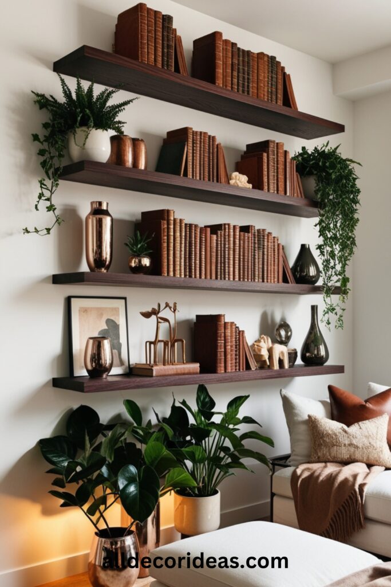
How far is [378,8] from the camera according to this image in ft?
11.8

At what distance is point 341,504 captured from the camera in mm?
3023

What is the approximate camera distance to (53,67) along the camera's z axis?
299cm

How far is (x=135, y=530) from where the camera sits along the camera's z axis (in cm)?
302

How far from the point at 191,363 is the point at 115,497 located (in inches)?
29.8

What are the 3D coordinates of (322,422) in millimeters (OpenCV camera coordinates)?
(654, 664, 3352)

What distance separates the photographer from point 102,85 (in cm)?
317

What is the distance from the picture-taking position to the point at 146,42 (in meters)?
3.05

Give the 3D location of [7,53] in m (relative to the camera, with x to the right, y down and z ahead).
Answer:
(-0.82, -1.05, 2.86)

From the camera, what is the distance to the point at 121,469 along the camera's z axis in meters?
2.58

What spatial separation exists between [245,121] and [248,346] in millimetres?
1306

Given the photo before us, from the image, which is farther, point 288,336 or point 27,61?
point 288,336

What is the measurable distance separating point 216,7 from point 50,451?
2461 mm

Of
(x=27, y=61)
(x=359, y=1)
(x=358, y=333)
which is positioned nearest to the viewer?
(x=27, y=61)

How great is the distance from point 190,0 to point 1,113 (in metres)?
1.28

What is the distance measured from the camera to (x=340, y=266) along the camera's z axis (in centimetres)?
441

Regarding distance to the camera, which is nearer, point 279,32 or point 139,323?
point 139,323

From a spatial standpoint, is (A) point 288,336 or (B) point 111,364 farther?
(A) point 288,336

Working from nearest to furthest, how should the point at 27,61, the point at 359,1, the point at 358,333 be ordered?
the point at 27,61, the point at 359,1, the point at 358,333

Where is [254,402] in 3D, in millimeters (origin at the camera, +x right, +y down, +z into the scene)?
(347, 638, 3830)

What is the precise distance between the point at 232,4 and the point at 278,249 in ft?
4.43

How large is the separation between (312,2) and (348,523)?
2.68 meters

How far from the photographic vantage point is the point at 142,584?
2.85 metres
